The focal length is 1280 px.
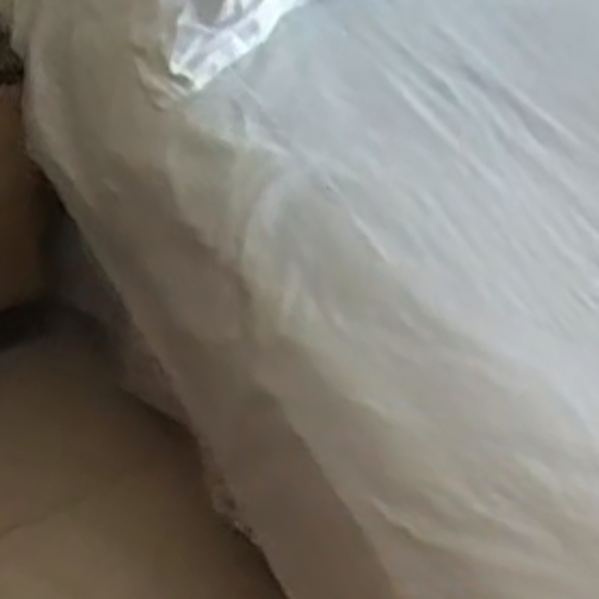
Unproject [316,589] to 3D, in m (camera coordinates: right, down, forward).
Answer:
(0.016, 0.272, 1.188)

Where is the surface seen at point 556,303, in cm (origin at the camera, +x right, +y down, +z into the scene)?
(23.6, 0.5, 117.7)

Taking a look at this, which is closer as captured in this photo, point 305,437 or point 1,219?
point 305,437

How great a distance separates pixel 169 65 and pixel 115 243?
0.24 meters

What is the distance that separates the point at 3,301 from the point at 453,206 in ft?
2.24

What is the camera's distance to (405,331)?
1.14 meters

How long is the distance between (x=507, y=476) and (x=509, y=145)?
1.406 feet

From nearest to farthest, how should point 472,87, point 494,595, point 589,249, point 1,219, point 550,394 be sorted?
point 494,595
point 550,394
point 589,249
point 472,87
point 1,219

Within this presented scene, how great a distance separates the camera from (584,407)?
108.8cm

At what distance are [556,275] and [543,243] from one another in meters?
0.04

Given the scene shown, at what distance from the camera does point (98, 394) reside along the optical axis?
64.09 inches

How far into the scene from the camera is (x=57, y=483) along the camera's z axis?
1.51m

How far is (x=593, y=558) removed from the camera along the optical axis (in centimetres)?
100.4

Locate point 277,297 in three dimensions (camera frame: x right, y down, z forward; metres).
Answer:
(-0.020, -0.001, 1.186)

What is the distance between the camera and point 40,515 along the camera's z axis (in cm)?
148.8

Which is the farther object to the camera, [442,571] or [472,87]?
[472,87]

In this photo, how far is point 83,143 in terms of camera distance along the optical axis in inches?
54.85

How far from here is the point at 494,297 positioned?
116.8 cm

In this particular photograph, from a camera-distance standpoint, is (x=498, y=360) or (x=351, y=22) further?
(x=351, y=22)

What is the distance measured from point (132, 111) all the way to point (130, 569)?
509mm

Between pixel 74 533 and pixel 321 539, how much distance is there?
433 mm

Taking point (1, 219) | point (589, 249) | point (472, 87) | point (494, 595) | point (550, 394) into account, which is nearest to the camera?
point (494, 595)

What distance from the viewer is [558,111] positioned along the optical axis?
138.2 centimetres
